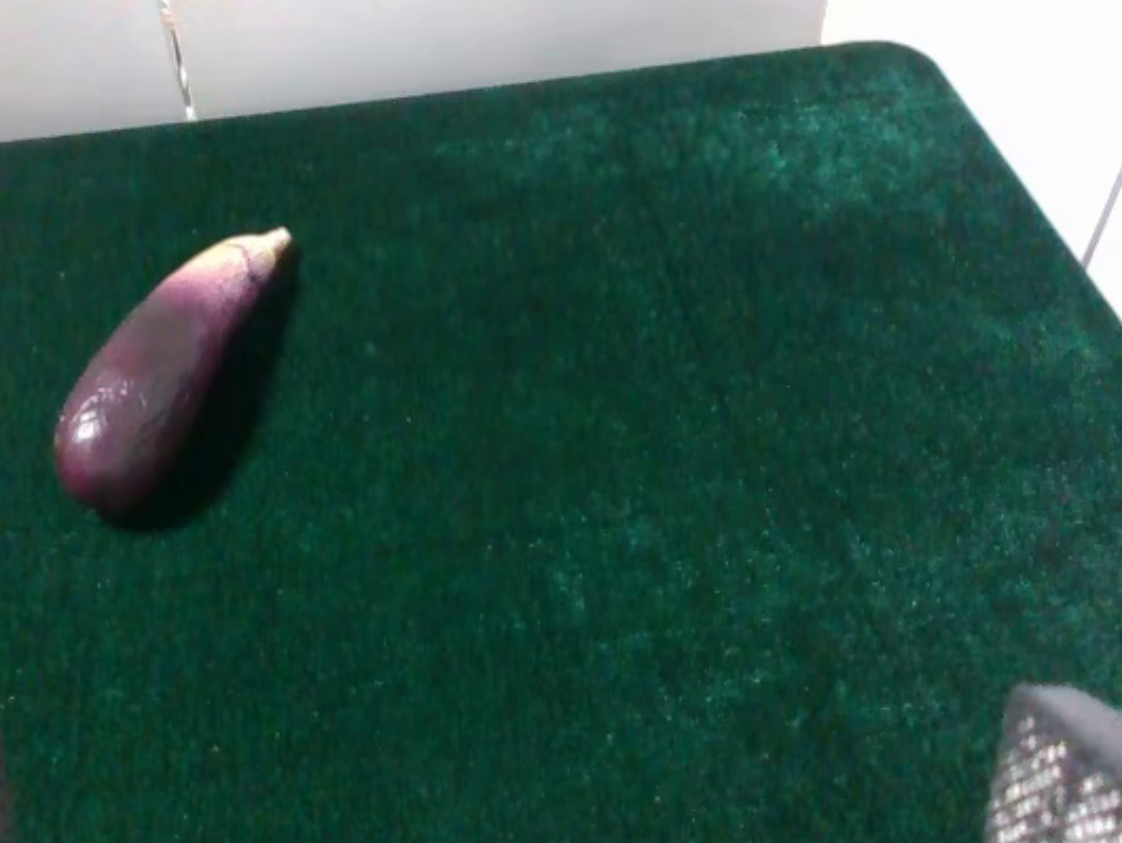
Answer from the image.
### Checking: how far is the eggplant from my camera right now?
approximately 47.3 cm

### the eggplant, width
approximately 4.0 cm

